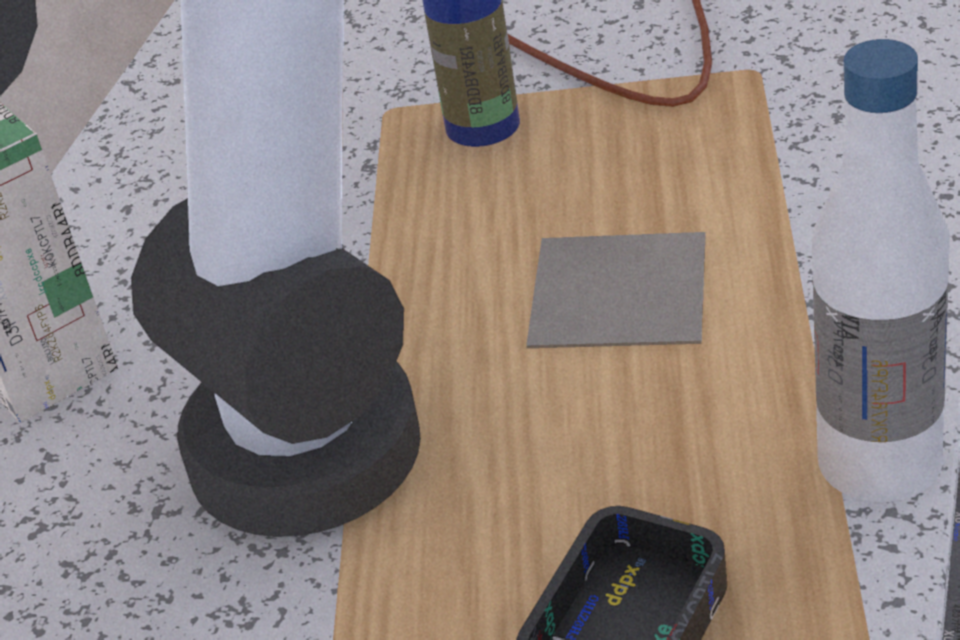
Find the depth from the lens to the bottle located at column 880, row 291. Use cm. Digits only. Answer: 80.7
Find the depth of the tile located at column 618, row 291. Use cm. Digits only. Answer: 103.5
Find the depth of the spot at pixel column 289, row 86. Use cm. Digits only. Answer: 81.1
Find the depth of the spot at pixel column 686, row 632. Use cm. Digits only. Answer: 81.9
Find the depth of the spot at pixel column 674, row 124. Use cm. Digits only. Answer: 115.6
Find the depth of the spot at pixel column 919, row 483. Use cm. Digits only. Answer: 88.7
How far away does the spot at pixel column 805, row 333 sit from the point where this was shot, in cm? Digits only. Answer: 99.0
